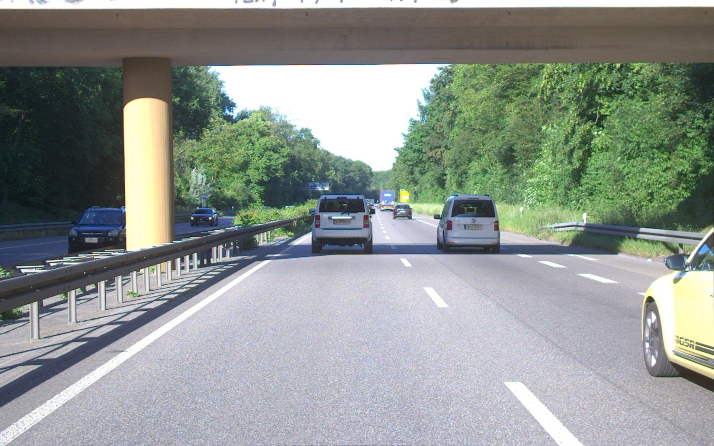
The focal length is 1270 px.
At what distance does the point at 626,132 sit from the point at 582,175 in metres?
10.9

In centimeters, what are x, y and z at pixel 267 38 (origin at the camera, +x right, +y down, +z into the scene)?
(-189, -387, 2760)

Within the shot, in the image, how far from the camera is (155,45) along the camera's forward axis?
1080 inches

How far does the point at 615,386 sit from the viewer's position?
10.6m

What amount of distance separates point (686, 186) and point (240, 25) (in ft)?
75.0

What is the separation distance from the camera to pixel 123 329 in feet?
49.9

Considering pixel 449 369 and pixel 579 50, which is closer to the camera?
pixel 449 369

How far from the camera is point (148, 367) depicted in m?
11.6

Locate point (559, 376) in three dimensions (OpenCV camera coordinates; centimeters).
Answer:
(180, 138, 1121)

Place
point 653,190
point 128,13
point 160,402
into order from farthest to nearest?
point 653,190
point 128,13
point 160,402

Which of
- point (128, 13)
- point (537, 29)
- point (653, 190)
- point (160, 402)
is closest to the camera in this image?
point (160, 402)

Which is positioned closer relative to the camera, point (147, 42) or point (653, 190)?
point (147, 42)

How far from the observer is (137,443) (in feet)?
26.4

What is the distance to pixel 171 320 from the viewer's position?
16183mm

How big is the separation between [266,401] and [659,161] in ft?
136

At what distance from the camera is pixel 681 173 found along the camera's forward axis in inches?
1814

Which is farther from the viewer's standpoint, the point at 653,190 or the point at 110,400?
the point at 653,190

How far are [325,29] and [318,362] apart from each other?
1652 centimetres

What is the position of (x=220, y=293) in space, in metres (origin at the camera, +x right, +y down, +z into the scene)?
(-2.19, 1.22, 20.84)

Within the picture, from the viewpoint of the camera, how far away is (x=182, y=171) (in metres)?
29.0

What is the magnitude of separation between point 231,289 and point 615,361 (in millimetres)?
10577

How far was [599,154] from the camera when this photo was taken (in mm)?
62087

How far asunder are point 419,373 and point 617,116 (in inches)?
1736
